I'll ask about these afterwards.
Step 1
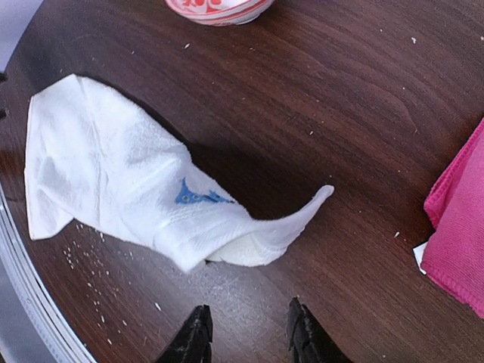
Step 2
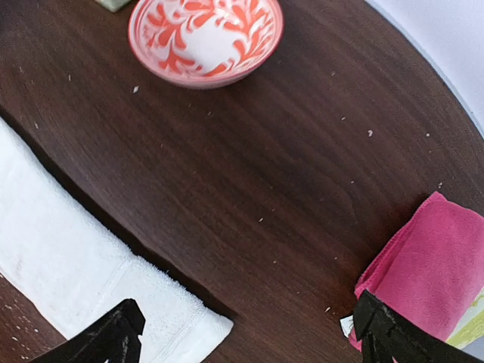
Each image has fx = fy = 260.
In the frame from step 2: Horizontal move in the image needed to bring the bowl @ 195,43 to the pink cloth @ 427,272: right.
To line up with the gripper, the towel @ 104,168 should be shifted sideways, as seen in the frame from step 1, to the right.
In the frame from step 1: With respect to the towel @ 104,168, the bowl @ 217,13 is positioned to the right in the frame.
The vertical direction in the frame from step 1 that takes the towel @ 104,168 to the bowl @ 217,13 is up.
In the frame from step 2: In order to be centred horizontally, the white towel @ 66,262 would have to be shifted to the right.
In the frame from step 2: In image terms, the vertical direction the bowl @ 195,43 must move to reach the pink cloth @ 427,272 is down.
